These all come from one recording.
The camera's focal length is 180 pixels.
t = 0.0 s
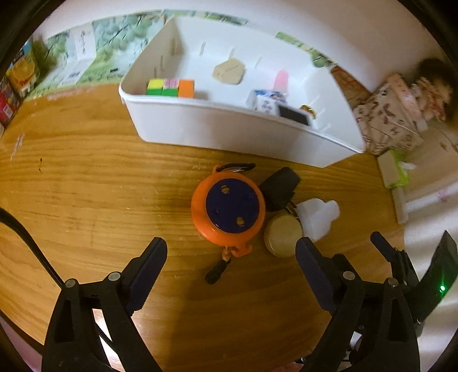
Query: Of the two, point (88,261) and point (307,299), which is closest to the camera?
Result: Point (88,261)
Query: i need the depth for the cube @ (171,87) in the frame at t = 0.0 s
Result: 163 mm
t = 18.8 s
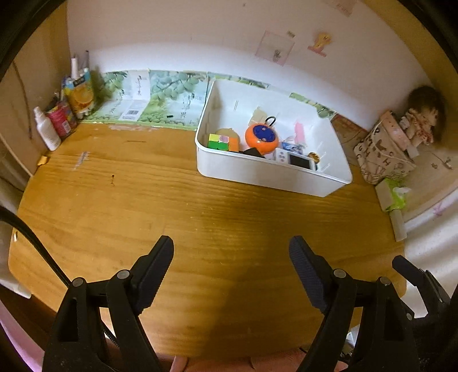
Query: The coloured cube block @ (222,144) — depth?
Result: 299 mm
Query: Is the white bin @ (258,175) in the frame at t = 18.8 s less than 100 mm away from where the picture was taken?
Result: No
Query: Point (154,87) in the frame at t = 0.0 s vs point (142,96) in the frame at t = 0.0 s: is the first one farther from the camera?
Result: Yes
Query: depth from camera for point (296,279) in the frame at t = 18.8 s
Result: 268 mm
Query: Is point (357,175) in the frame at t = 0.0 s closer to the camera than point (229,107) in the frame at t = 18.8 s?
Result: Yes
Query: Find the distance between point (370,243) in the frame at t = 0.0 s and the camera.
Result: 267 mm
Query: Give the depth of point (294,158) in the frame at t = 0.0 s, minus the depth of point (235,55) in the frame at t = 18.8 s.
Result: -73 mm
